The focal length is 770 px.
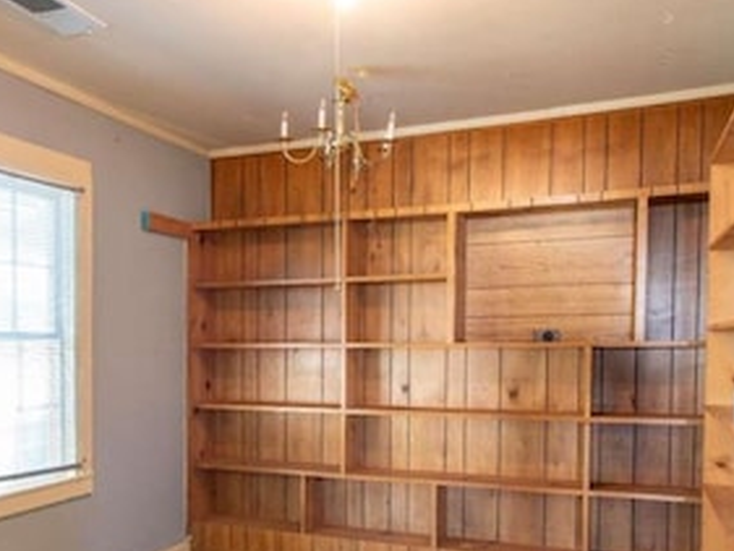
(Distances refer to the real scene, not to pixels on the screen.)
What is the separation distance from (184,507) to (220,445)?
0.49m

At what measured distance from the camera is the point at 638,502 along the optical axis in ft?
13.9

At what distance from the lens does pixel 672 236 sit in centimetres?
428

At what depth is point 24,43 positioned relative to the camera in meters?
3.12

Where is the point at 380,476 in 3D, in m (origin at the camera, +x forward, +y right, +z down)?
(4.31, 0.06, 1.14)

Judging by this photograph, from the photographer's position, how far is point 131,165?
4.21m

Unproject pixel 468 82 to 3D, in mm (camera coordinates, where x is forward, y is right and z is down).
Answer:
(3894, 441, -881)

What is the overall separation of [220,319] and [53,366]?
1.53 meters

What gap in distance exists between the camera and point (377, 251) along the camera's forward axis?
4733 millimetres

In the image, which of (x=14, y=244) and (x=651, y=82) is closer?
(x=14, y=244)

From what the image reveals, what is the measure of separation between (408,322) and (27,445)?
2.29 m

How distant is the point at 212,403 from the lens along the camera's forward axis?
4748 mm

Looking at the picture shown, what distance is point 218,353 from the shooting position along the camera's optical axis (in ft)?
16.2

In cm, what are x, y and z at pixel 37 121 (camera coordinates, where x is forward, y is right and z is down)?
(347, -153, -71)

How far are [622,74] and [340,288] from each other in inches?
68.0

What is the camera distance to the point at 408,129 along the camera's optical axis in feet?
15.2

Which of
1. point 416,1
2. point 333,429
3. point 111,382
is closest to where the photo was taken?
point 416,1

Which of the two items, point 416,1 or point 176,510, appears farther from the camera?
point 176,510

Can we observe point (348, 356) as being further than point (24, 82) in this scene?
Yes

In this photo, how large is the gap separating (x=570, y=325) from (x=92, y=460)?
2.64 metres

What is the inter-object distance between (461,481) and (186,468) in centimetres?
168

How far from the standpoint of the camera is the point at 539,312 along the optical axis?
444cm

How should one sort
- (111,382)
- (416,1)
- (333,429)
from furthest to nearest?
(333,429) → (111,382) → (416,1)
